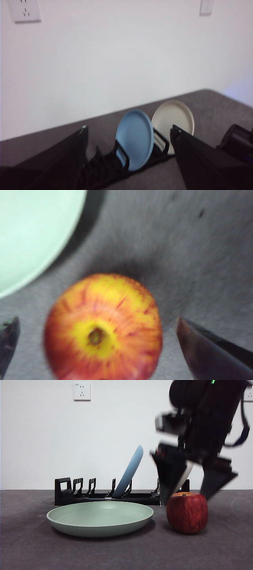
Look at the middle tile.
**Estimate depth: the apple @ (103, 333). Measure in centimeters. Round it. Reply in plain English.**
The camera is separated from the apple @ (103, 333) by 12 cm.

